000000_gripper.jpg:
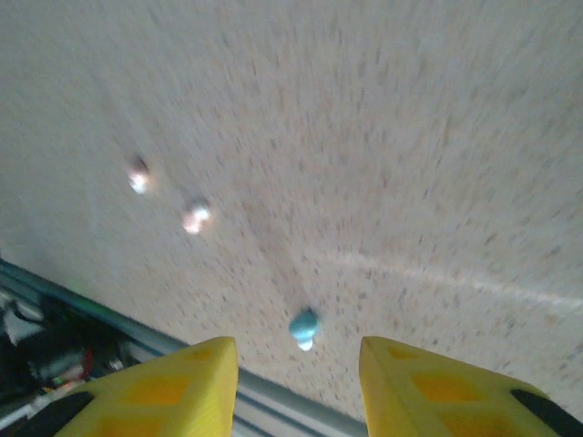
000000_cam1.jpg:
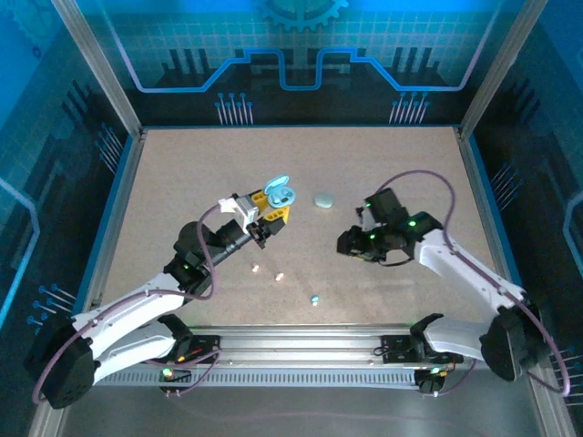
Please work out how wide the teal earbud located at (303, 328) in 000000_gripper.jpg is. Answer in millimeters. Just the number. 19
